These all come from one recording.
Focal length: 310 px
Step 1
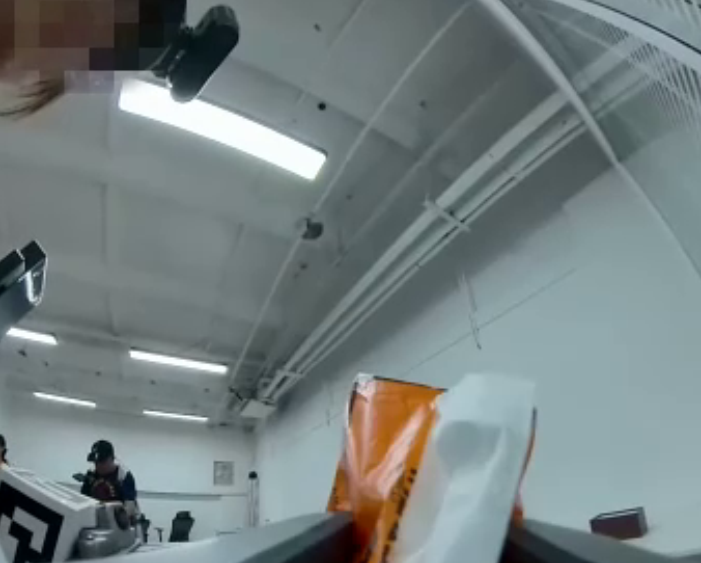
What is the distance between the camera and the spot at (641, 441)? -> 101 centimetres
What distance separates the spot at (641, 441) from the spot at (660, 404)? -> 22 centimetres
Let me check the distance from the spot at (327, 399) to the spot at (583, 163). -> 402 centimetres
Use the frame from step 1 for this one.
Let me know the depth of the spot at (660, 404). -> 101 centimetres
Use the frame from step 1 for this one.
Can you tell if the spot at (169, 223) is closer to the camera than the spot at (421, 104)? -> no
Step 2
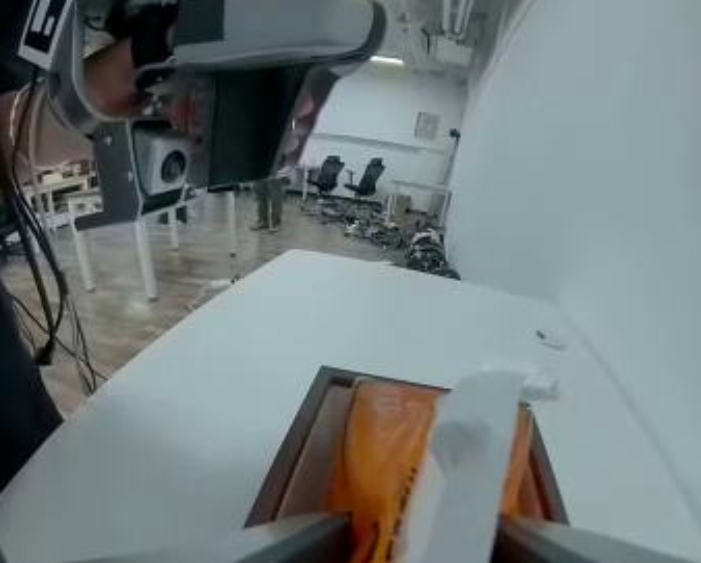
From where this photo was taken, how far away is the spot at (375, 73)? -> 682 centimetres
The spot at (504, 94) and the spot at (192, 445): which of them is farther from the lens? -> the spot at (504, 94)
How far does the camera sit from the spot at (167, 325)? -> 233 centimetres
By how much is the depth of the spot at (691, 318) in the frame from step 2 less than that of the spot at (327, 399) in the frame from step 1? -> 398 centimetres
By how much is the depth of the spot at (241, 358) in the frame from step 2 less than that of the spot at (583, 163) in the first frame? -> 154 centimetres
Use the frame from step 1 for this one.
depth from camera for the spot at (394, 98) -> 249 centimetres
